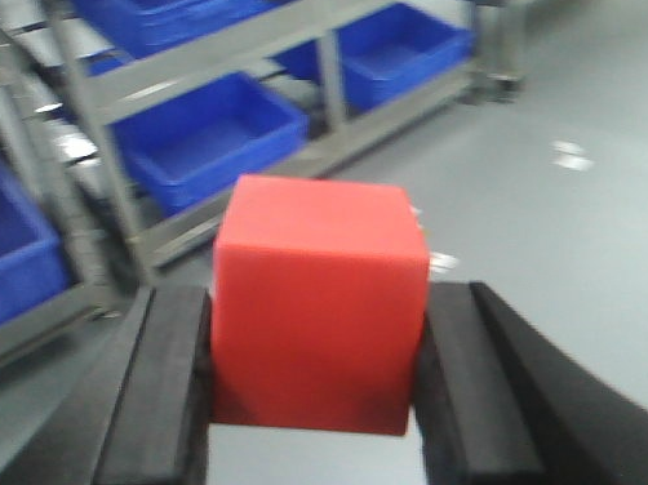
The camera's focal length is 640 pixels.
### The red block located at (320, 261) — how wide is it in reality? Reply in plain English.
About 1.3 inches, judging by the image.

